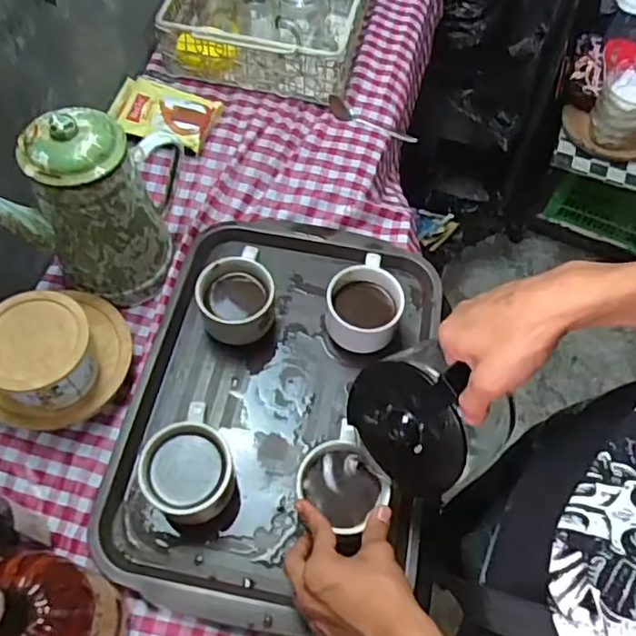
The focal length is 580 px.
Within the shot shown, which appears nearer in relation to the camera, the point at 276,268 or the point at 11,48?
the point at 11,48

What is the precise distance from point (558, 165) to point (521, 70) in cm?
22.0

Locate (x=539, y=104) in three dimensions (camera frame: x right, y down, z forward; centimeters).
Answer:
(46.5, -44.8, 122.2)

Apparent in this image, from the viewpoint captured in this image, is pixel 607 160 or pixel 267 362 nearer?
pixel 267 362

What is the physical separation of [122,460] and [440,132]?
3.457ft

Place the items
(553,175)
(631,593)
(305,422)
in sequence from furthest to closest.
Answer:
(553,175) → (305,422) → (631,593)

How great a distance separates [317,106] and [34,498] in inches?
22.57

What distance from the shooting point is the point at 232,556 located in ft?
1.770

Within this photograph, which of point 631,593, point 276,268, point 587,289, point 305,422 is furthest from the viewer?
point 276,268

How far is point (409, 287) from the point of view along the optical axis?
69.2 cm

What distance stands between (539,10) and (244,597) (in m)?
1.079

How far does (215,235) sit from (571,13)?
0.829m

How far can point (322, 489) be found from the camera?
1.684ft

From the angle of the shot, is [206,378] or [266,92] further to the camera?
[266,92]

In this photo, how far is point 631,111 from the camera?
3.716 ft

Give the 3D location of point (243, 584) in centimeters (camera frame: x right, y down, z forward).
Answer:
(-6.8, 24.1, 52.5)

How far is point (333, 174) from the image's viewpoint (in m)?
0.729

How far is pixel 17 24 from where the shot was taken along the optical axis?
53.9 cm

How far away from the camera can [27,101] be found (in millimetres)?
586

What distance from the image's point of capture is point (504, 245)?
155.7 centimetres

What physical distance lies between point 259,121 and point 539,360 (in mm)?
511

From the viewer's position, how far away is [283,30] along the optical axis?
28.75 inches

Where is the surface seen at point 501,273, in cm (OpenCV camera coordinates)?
(47.8, -11.5, 151.8)
